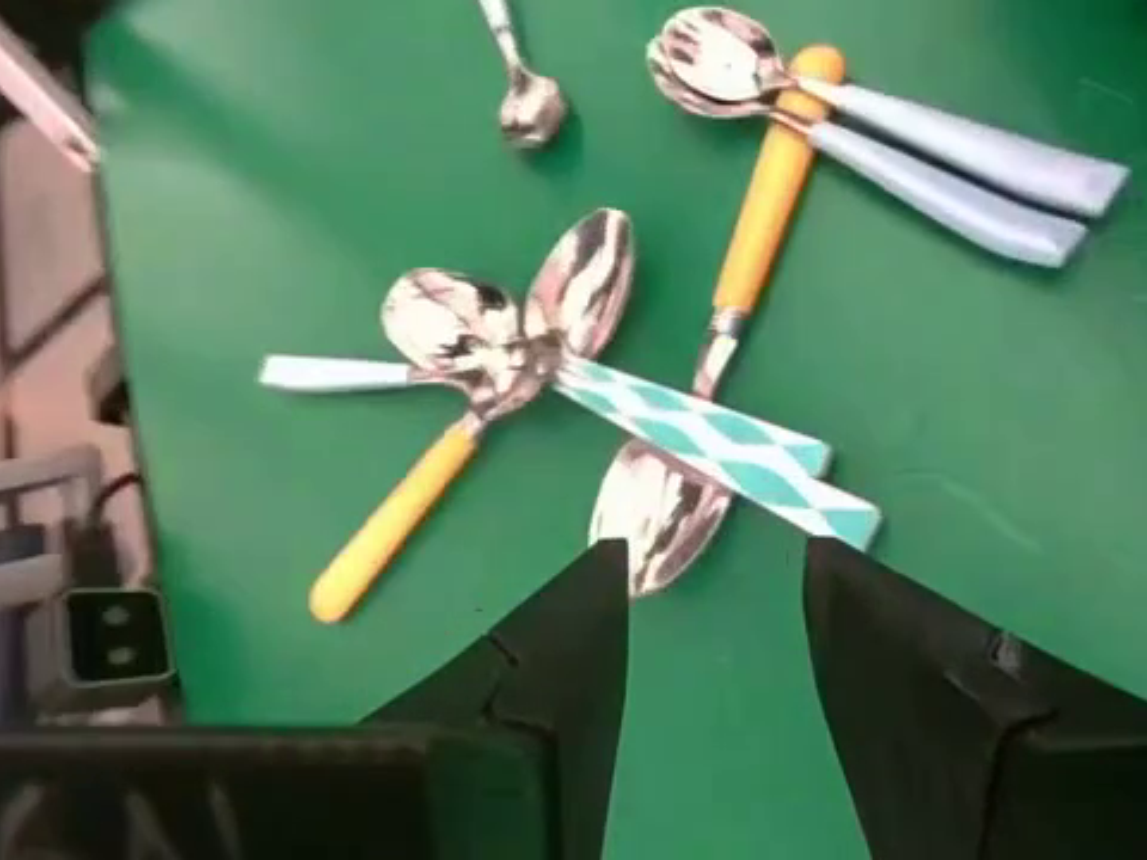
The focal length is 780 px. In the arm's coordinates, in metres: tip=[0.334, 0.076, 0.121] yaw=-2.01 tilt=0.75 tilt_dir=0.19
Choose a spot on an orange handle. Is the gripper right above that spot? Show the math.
Orange handle: pixel (340, 586)
Spot straight below the gripper: (895, 592)
Gap right in the image ≈ -0.201 m
Gap up in the image ≈ 0.005 m
Image right, in the arm's axes = (cos(yaw), sin(yaw)) = (cos(-2.01), sin(-2.01)) = (-0.425, -0.905)
Image up, in the arm's axes = (-sin(yaw), cos(yaw)) = (0.905, -0.425)
Move = gap right * image right + gap up * image up = -0.201 * (-0.425, -0.905) + 0.005 * (0.905, -0.425) = (0.090, 0.180) m
Goal = tip + move = (0.334, 0.076) + (0.090, 0.180) = (0.424, 0.256) m
Distance to move = sqrt(0.090^2 + 0.180^2) = 0.201 m
Lined up (within 0.02 m)? 0.201 >= 0.02, so no
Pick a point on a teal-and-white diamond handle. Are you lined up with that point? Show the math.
Teal-and-white diamond handle: pixel (722, 443)
Spot straight below the gripper: (895, 592)
Gap right in the image ≈ -0.044 m
Gap up in the image ≈ 0.044 m
Image right, in the arm's axes = (cos(yaw), sin(yaw)) = (cos(-2.01), sin(-2.01)) = (-0.425, -0.905)
Image up, in the arm's axes = (-sin(yaw), cos(yaw)) = (0.905, -0.425)
Move = gap right * image right + gap up * image up = -0.044 * (-0.425, -0.905) + 0.044 * (0.905, -0.425) = (0.059, 0.021) m
Goal = tip + move = (0.334, 0.076) + (0.059, 0.021) = (0.393, 0.097) m
Distance to move = sqrt(0.059^2 + 0.021^2) = 0.063 m
Lined up (within 0.02 m)? 0.063 >= 0.02, so no
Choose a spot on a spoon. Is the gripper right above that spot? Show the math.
Spoon: pixel (718, 46)
Spot straight below the gripper: (895, 592)
Gap right in the image ≈ -0.041 m
Gap up in the image ≈ 0.179 m
Image right, in the arm's axes = (cos(yaw), sin(yaw)) = (cos(-2.01), sin(-2.01)) = (-0.425, -0.905)
Image up, in the arm's axes = (-sin(yaw), cos(yaw)) = (0.905, -0.425)
Move = gap right * image right + gap up * image up = -0.041 * (-0.425, -0.905) + 0.179 * (0.905, -0.425) = (0.179, -0.039) m
Goal = tip + move = (0.334, 0.076) + (0.179, -0.039) = (0.513, 0.037) m
Distance to move = sqrt(0.179^2 + (-0.039)^2) = 0.183 m
Lined up (within 0.02 m)? 0.183 >= 0.02, so no
